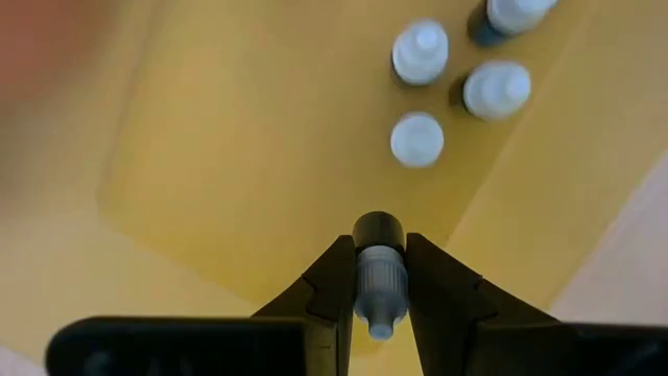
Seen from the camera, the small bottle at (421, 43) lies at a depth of 4.1 inches.
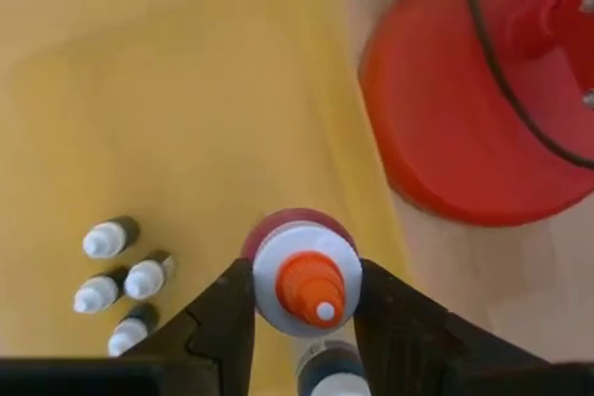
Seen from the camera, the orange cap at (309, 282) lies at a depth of 3.5 inches.
